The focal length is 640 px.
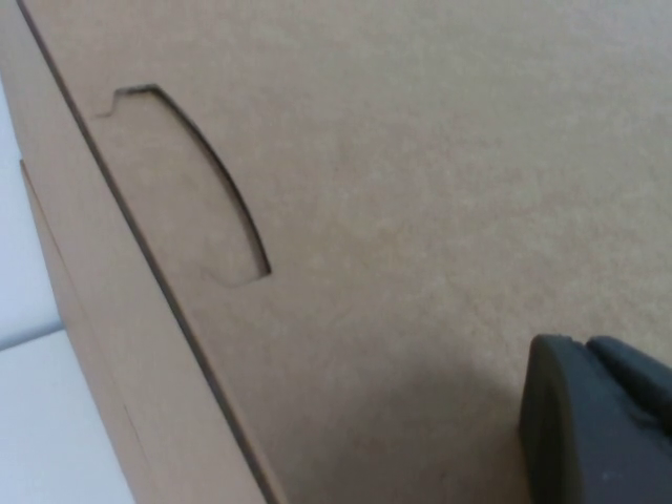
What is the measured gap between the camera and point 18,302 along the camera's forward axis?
16.79 inches

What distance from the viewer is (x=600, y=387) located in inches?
3.49

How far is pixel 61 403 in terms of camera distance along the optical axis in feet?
1.315

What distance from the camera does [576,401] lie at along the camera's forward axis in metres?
0.084

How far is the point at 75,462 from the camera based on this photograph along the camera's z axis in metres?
0.380

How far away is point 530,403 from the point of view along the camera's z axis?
110mm

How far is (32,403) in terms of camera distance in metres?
0.398

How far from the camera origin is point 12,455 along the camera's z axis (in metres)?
0.377

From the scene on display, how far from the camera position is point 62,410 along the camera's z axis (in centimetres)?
39.8
